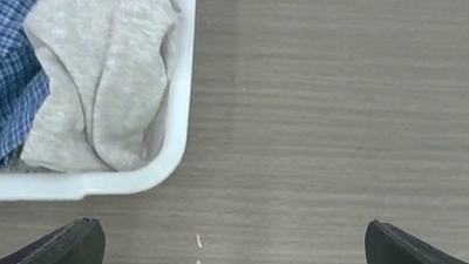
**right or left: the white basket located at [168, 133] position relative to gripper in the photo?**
left

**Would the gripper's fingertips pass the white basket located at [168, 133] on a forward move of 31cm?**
Yes

